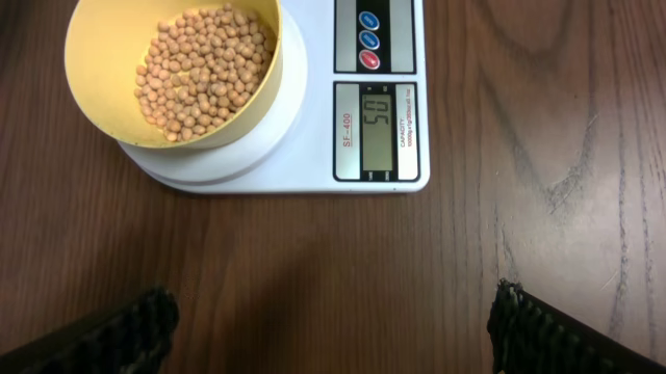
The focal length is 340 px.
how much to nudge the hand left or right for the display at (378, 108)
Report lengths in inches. 1.1in right
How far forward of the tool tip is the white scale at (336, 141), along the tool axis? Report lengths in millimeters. 136mm
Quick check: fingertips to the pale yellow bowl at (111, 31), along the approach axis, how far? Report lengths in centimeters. 14.4cm
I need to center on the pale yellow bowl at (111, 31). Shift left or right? Left
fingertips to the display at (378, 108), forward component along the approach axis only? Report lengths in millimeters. 149mm
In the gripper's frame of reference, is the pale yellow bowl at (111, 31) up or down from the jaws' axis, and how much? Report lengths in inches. 2.7in up
